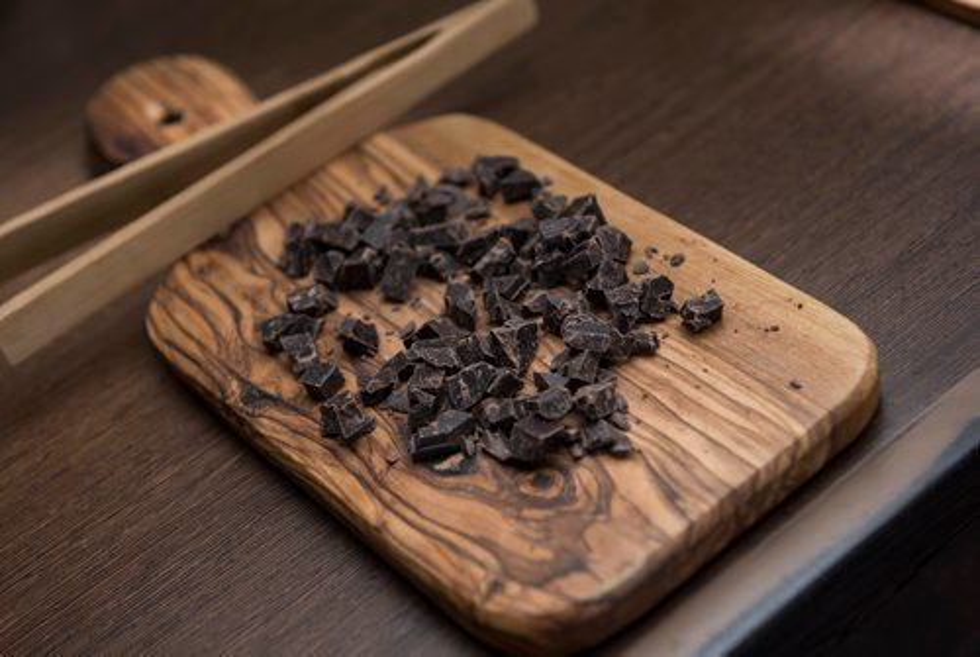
<question>Okay, and how long is the chocolate piece at (287,328), in millimetres? Format: JSON</question>
<answer>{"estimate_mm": 21}</answer>
<question>From where this photo was taken, how far away is the chocolate piece at (287,328), in millimetres? Format: JSON</question>
<answer>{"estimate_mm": 639}</answer>
